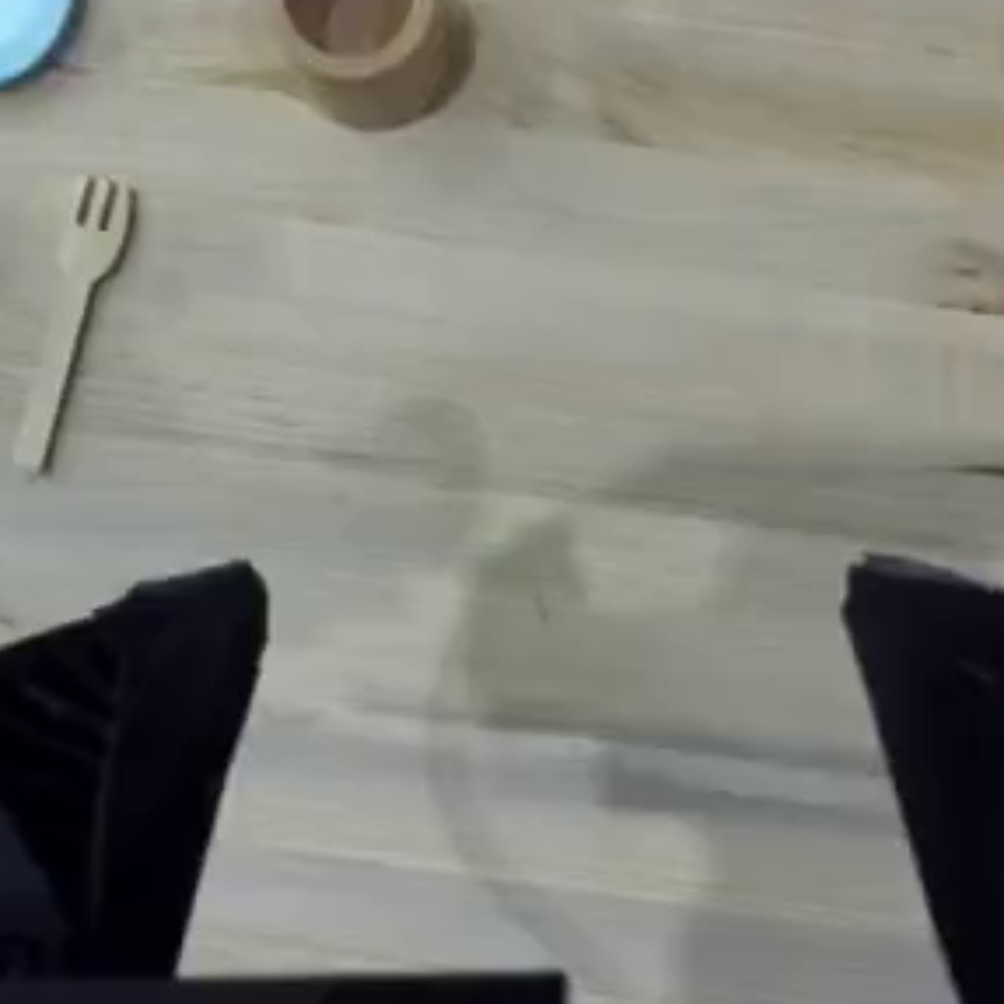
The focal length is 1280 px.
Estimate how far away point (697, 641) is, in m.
0.486
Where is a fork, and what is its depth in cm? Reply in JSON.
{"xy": [92, 246], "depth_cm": 48.5}
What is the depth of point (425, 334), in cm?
48.6
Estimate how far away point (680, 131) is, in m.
0.486
